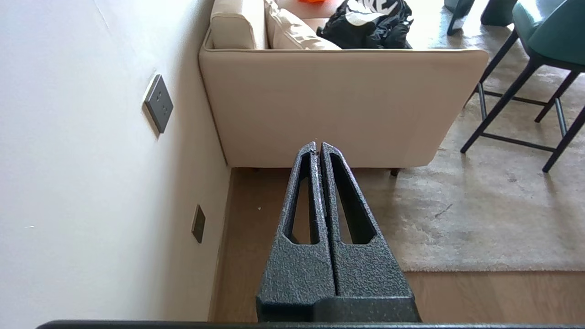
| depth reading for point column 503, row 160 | 1.45 m |
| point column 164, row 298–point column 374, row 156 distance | 0.88 m |
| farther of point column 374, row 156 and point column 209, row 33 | Point column 374, row 156 |
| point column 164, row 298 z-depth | 0.63 m |
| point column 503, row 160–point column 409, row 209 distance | 0.59 m |
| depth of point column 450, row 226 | 1.24 m |
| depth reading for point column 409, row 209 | 1.29 m |
